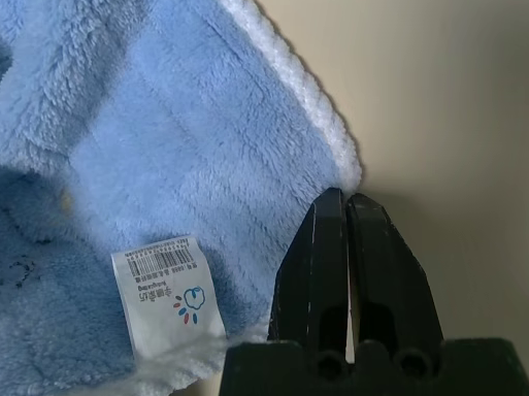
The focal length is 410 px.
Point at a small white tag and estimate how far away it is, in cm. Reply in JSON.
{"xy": [169, 291], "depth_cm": 11.5}
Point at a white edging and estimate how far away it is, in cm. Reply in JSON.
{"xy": [286, 67], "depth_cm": 11.4}
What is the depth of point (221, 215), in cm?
11.6
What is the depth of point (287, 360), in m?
0.063
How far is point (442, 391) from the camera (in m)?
0.059
